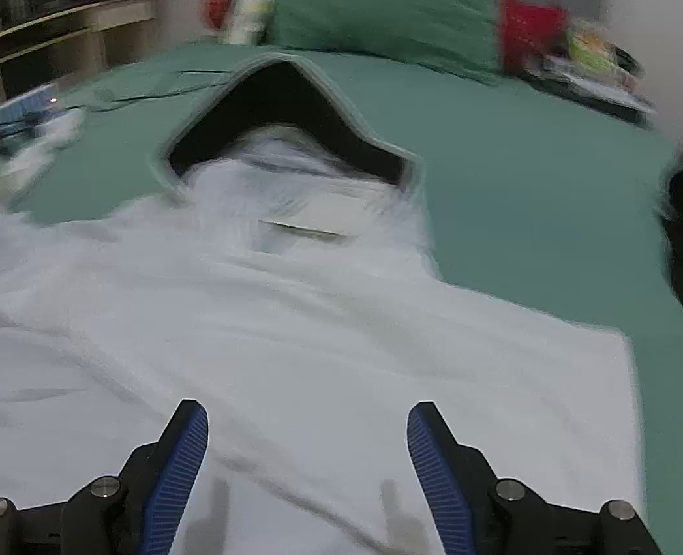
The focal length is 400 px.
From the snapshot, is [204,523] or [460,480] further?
[204,523]

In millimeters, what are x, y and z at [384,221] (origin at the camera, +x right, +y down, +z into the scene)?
(30, -40, 282)

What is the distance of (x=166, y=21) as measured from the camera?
4.888ft

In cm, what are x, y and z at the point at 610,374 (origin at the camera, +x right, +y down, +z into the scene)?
(16.1, 5.3, 19.6)

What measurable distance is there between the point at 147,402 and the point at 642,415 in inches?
10.57

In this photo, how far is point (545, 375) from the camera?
0.19 meters

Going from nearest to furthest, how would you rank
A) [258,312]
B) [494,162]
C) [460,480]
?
[460,480] → [258,312] → [494,162]

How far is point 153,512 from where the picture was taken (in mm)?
64

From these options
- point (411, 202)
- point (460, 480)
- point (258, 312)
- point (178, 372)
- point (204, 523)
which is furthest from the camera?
point (411, 202)

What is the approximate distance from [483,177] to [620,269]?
0.17 meters

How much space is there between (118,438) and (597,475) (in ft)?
0.74

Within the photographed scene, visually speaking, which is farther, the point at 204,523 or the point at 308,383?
the point at 308,383

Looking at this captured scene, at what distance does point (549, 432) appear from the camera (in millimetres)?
161

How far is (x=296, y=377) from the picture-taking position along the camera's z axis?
183 mm

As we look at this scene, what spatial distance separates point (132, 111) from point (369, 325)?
55.6 centimetres

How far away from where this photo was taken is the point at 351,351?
0.20 metres

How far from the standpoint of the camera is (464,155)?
1.421 feet

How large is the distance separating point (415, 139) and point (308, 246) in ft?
0.88

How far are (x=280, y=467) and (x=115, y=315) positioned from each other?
0.432 ft

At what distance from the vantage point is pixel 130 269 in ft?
0.77

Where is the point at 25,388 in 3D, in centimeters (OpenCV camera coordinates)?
(-16.9, 5.6, 16.2)

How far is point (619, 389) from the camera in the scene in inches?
7.36
